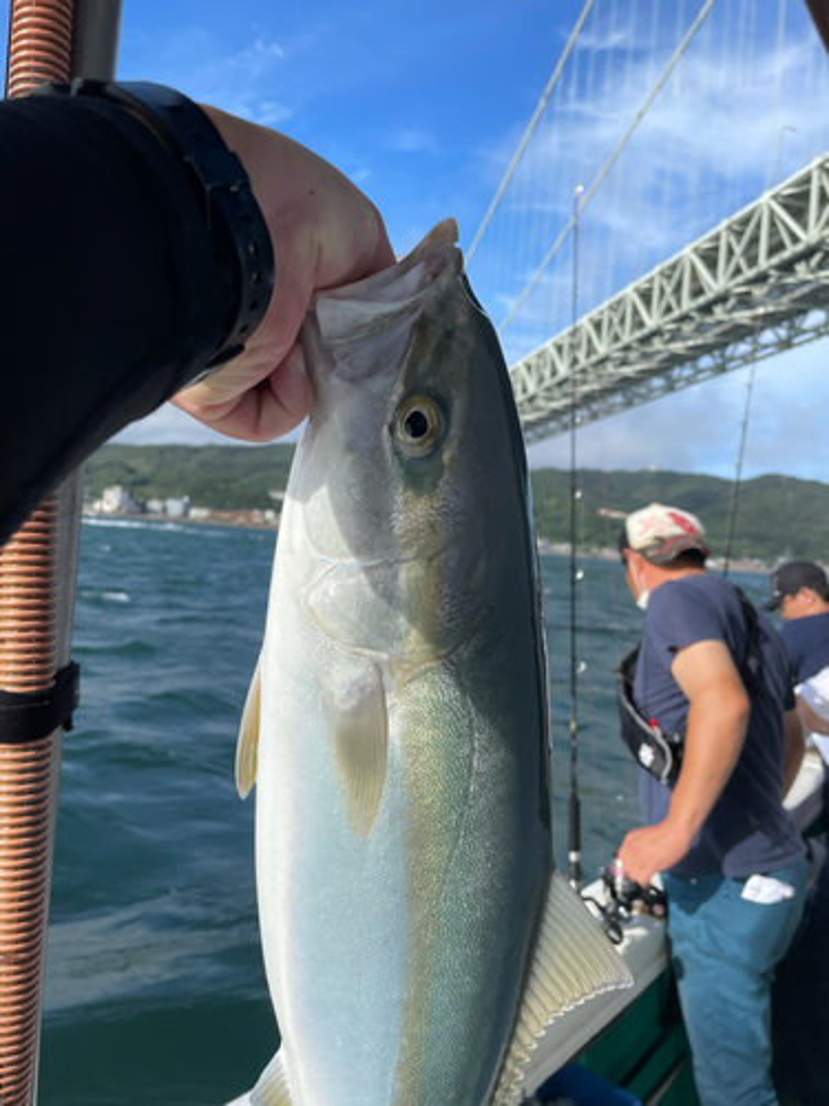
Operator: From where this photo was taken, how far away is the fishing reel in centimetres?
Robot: 227
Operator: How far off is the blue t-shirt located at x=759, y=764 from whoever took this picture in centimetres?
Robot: 218
